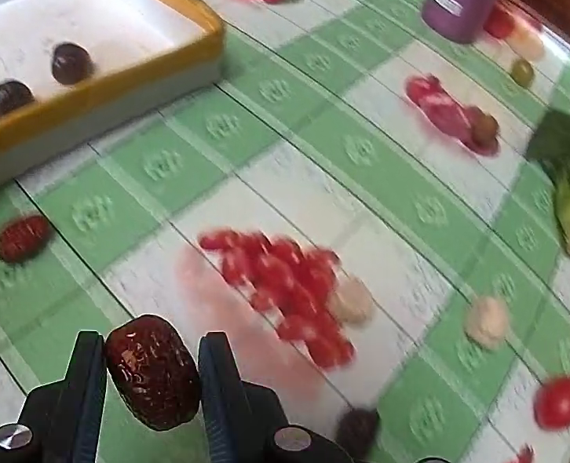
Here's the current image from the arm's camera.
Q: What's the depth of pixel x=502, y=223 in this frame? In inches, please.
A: 12.0 in from the camera.
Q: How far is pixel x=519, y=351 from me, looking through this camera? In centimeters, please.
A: 25.6 cm or so.
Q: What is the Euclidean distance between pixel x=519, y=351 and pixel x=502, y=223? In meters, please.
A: Close to 0.088 m.
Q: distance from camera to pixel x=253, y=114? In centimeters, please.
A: Looks like 29.6 cm.
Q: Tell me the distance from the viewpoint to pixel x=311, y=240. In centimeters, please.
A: I'd say 25.6 cm.
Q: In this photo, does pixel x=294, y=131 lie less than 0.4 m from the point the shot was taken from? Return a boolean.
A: True
